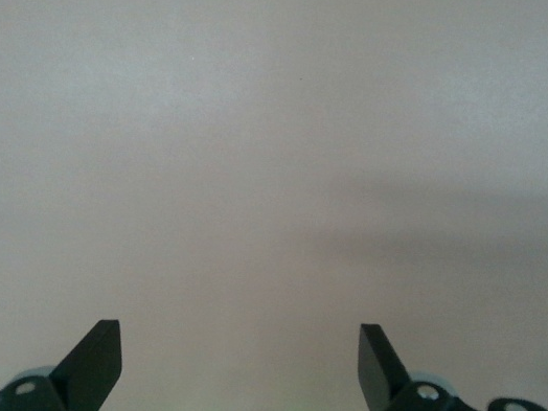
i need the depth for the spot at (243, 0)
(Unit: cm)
59.8

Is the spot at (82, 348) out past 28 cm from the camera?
No.

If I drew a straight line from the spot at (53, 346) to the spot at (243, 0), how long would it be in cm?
65.1

